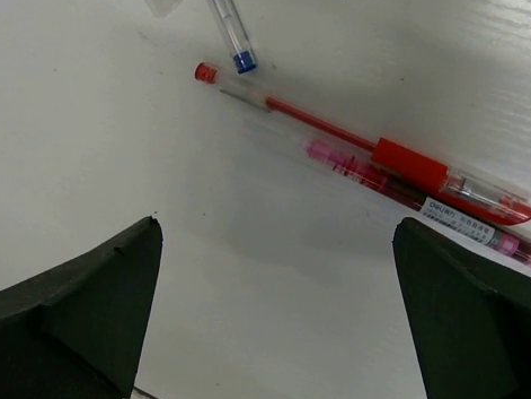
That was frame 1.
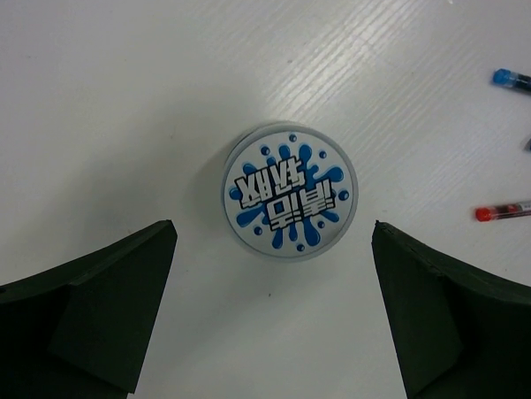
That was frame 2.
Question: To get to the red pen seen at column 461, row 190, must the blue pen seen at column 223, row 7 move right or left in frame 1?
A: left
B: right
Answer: B: right

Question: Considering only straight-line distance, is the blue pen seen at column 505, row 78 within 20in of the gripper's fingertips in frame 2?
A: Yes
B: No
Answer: A: Yes

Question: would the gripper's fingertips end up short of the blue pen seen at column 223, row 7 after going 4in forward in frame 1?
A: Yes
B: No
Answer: B: No

